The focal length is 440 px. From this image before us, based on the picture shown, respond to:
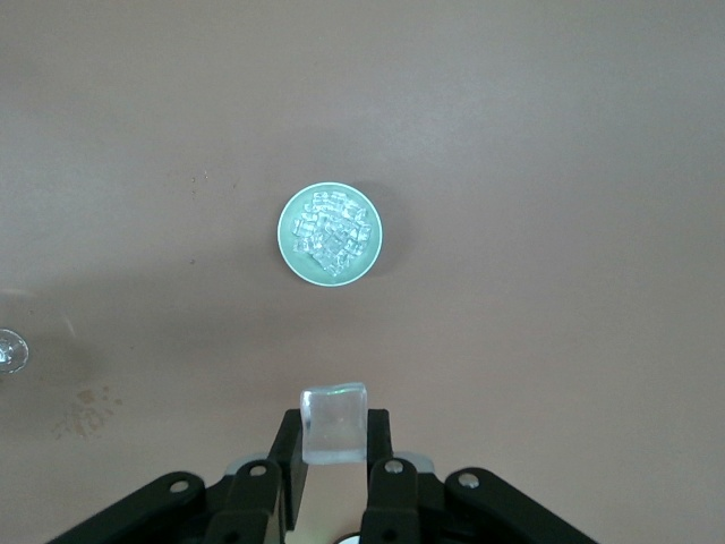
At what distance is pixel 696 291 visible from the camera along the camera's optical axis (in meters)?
0.626

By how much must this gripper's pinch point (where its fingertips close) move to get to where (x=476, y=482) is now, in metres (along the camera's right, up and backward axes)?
(0.038, 0.009, 0.057)

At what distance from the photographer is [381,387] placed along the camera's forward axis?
0.660 meters

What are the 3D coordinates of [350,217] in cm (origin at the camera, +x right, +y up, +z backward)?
(-1.9, 7.5, -57.9)

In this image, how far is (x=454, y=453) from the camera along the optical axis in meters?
0.685

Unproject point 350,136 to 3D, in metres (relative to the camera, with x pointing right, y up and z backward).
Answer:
(-0.019, 0.183, -0.583)

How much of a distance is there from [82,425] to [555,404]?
2.406 feet

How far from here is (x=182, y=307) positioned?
2.085 ft

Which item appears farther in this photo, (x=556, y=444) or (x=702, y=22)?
(x=556, y=444)

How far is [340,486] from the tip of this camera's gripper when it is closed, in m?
0.603

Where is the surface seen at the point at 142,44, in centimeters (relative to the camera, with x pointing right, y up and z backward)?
(-28.6, 29.4, -55.7)

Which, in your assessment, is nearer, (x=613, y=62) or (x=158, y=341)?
(x=613, y=62)

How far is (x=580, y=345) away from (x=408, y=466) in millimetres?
612

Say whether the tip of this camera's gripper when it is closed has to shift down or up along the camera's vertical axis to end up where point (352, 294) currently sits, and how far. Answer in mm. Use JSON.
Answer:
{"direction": "up", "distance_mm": 31}

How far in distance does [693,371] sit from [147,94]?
87.3 centimetres

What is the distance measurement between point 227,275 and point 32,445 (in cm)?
42.7

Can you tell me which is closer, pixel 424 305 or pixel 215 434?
pixel 424 305

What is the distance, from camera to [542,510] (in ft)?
0.319

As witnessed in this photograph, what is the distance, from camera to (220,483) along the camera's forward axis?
0.120 m

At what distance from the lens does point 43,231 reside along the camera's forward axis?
61.1 cm

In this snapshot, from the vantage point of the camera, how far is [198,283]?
0.628 meters

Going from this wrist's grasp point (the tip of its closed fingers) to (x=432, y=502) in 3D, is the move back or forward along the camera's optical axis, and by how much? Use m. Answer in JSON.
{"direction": "back", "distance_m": 0.056}

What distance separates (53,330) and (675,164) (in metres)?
0.913

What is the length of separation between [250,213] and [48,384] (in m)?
0.416

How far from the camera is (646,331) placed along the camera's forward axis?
640 millimetres
